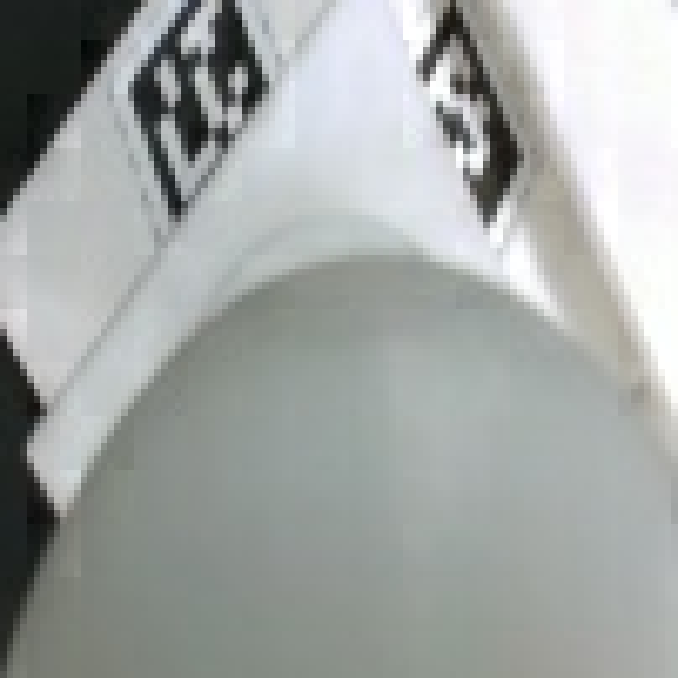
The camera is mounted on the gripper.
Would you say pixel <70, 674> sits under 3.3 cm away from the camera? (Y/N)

N.

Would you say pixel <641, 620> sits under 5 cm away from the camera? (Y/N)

N.

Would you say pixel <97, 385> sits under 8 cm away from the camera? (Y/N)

N.

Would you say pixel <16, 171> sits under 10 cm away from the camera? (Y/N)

N.

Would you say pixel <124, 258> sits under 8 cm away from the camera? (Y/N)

N.

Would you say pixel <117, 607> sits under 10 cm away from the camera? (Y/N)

Y.

